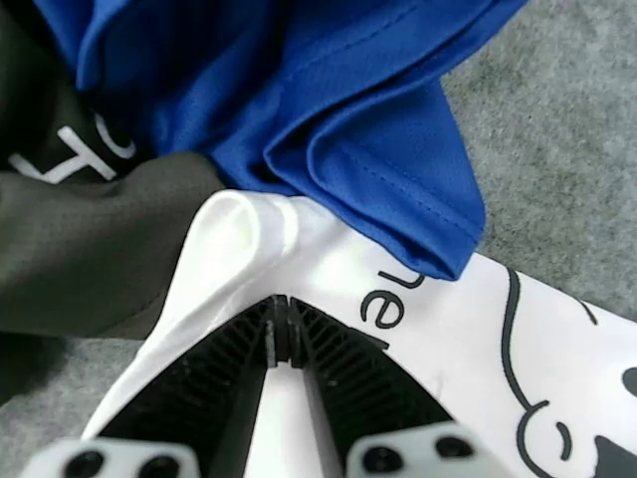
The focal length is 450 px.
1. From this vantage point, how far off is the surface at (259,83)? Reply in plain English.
Relative to the camera, the surface at (259,83) sits at a depth of 4.6 inches.
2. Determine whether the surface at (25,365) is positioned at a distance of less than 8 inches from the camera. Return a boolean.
True
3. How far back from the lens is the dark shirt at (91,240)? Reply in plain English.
The camera is separated from the dark shirt at (91,240) by 4.0 inches.
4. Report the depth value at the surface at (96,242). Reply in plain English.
From the viewpoint of this photo, the surface at (96,242) is 4.1 inches away.
